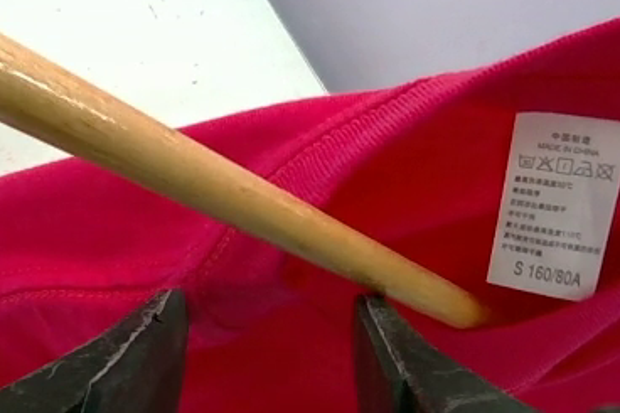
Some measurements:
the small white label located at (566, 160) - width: 26 millimeters
